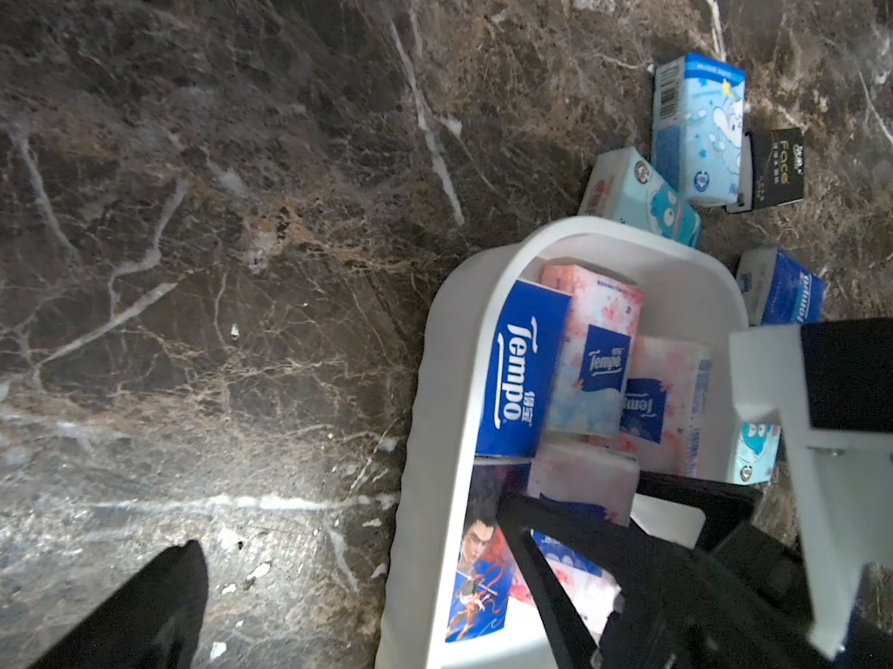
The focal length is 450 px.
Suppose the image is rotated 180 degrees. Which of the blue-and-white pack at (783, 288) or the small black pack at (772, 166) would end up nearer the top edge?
the blue-and-white pack
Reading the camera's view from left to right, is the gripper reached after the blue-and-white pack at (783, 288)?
no
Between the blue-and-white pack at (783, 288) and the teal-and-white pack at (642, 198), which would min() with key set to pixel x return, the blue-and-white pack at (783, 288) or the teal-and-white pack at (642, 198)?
the teal-and-white pack
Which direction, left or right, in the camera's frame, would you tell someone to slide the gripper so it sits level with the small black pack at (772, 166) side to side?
right
